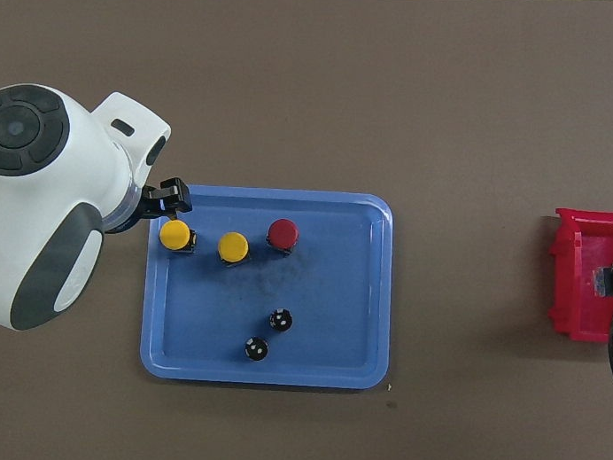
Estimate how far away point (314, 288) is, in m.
0.849
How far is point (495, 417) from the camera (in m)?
0.833
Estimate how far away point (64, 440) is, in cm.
83.0
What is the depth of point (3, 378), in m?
0.835
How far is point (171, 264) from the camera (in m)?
0.850
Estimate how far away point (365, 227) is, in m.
0.855
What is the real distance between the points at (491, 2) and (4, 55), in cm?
71.7
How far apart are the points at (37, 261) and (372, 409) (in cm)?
54.8
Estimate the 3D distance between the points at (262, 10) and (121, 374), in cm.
56.2
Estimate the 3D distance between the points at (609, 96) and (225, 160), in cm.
56.7
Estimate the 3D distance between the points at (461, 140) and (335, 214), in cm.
21.5
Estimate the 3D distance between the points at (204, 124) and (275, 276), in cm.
24.5
